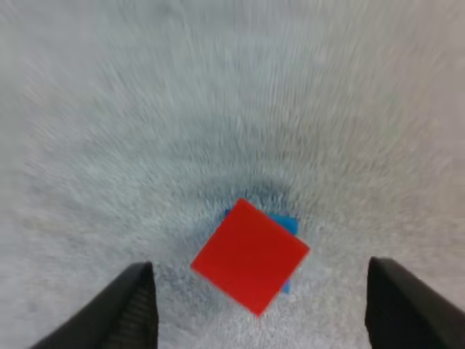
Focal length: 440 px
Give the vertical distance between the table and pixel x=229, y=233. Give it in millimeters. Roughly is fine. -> 75 millimeters
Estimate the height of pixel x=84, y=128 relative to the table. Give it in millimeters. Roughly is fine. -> 0 millimeters
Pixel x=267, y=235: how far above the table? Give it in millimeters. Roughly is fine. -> 76 millimeters
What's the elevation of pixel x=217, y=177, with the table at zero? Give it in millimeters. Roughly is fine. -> 0 millimeters
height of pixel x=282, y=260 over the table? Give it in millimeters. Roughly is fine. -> 76 millimeters
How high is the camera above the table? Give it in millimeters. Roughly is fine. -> 275 millimeters
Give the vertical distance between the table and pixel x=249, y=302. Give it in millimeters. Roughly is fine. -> 75 millimeters
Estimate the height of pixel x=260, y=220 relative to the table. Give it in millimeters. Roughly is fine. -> 75 millimeters
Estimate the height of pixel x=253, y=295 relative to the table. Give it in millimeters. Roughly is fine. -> 75 millimeters
